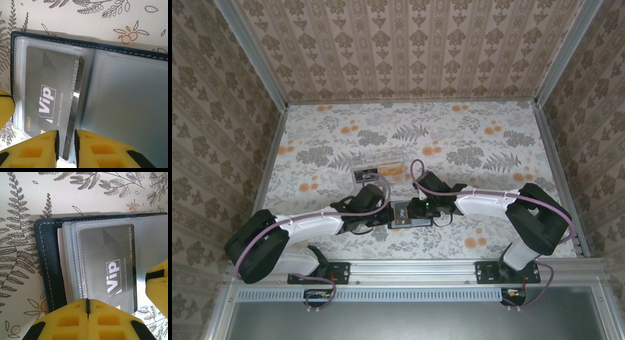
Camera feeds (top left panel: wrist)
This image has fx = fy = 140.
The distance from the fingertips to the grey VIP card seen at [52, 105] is 2.7 centimetres.
